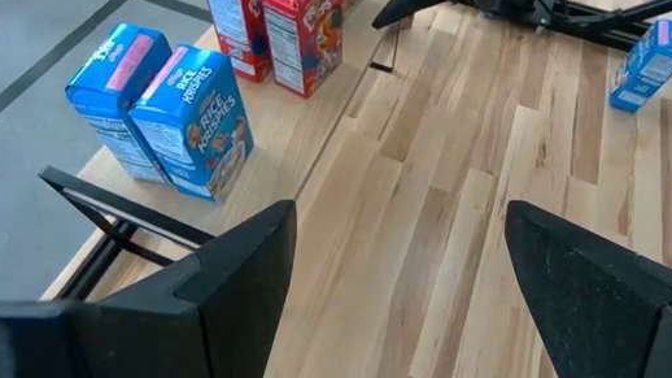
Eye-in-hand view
Prompt: From the middle of the image, which direction, left or right, should a sideways sweep go so that it reaches the border having never met the blue box seen at [110, 81]?
Response: Right.

Prompt: If arms enter from the left and right edges of the photo and the nearer arm always does the grasp, should the left arm take the blue box seen at [110, 81]?
Response: Yes.

